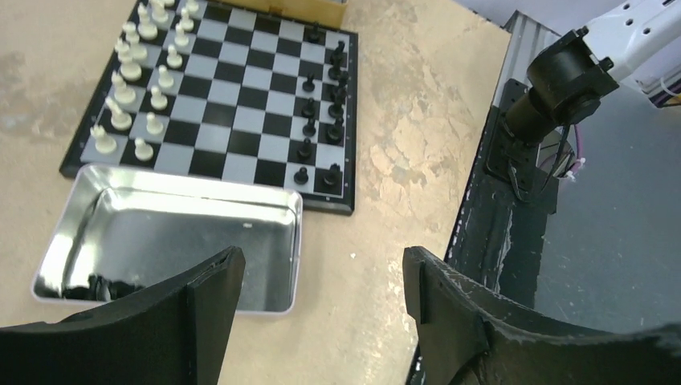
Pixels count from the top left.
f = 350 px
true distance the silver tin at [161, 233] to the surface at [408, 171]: 0.284 m
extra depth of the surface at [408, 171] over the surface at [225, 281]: 0.312 m
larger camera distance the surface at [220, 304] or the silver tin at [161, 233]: The silver tin at [161, 233]
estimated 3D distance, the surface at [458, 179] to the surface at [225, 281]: 0.382 m
